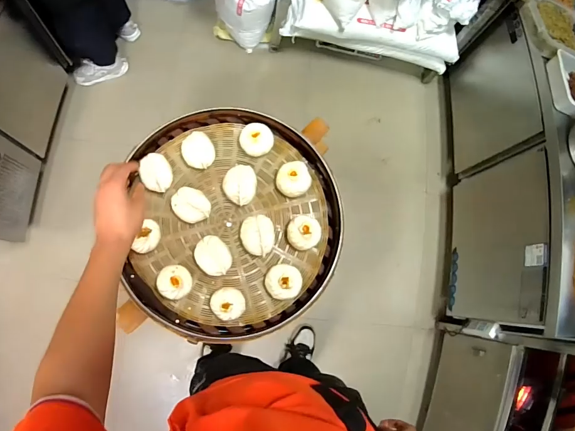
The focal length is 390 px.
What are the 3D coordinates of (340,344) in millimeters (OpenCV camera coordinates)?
(219, 509, 1470)

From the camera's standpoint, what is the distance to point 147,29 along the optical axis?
1.61 m

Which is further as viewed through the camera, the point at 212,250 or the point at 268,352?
the point at 268,352

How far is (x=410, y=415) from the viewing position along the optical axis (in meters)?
1.50

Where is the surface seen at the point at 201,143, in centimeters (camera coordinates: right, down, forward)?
(-15.8, -13.4, 69.8)

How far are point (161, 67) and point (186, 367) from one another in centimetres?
130.3

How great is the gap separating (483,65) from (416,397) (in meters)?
1.44

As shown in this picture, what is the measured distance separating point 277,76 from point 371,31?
48.1cm

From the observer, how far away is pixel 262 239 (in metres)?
0.68

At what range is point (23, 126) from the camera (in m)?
1.09

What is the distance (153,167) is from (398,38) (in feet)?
3.82

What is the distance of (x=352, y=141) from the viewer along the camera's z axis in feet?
5.30

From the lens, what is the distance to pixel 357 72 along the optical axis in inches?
67.27

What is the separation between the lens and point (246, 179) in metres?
0.69

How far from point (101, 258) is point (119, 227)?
0.200 ft

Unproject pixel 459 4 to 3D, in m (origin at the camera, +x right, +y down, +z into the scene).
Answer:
(0.649, -0.747, 1.149)

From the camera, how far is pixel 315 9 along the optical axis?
4.455 ft

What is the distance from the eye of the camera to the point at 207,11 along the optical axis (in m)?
1.66

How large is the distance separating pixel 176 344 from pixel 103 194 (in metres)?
0.99
